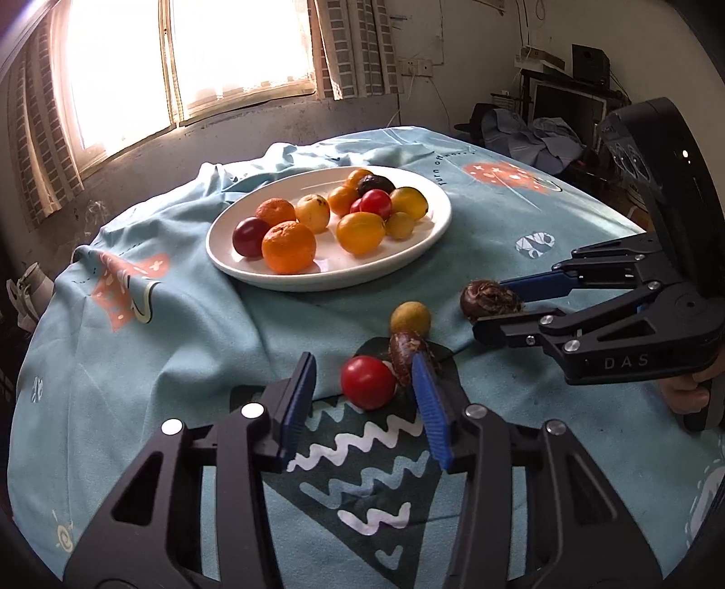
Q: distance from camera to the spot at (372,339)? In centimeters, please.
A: About 17.4 cm.
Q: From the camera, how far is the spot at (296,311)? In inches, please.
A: About 7.6 in.
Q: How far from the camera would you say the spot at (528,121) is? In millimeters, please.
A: About 1141 mm.
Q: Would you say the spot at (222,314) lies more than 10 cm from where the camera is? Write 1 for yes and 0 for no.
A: 1
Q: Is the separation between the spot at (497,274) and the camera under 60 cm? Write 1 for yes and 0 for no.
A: 1
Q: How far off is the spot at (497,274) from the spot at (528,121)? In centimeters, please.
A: About 152.6 cm.
